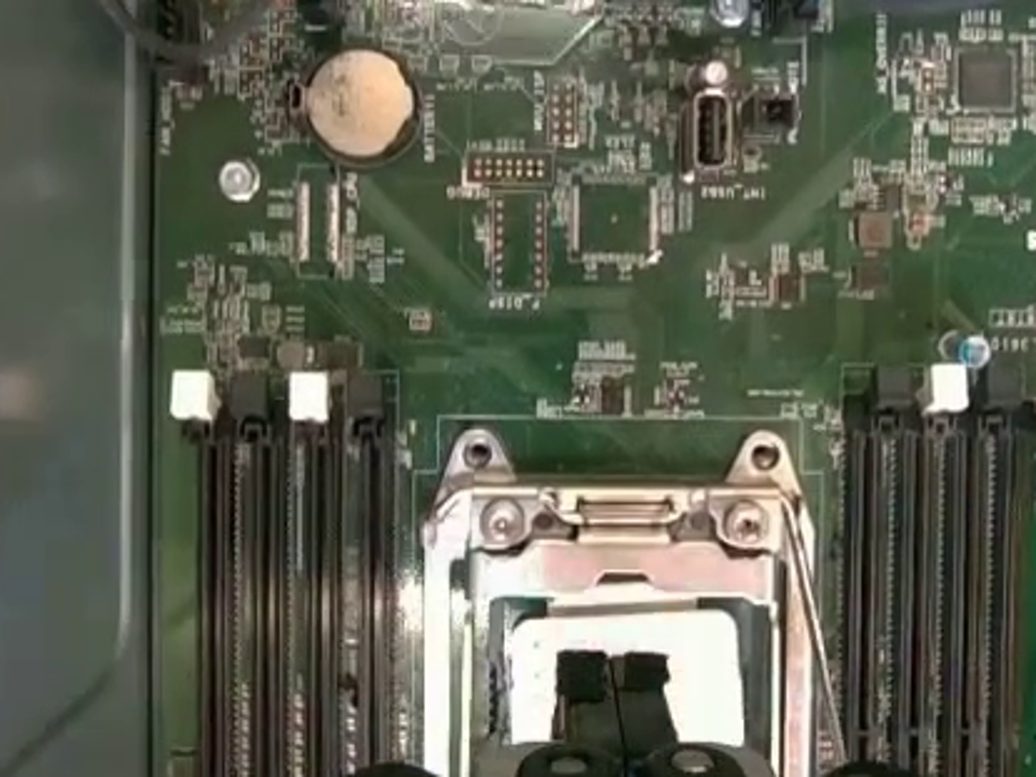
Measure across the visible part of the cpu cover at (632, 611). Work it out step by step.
Actual size ~ 7.7 cm
Edge pixels: (422, 609), (816, 613)
Size in pixels = sqrt((816 - 422)**2 + (613 - 609)**2) = 394 px
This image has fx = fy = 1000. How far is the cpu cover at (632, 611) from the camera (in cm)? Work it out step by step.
Depth = focal length * actual size / size in pixels = 1000 * 7.7 / 394 = 19.5 cm
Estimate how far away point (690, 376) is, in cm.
19.4
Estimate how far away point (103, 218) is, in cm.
17.4
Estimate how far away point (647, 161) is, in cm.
19.3
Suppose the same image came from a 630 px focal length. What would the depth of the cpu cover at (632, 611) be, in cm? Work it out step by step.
Depth = focal length * actual size / size in pixels = 630 * 7.7 / 394 = 12.3 cm
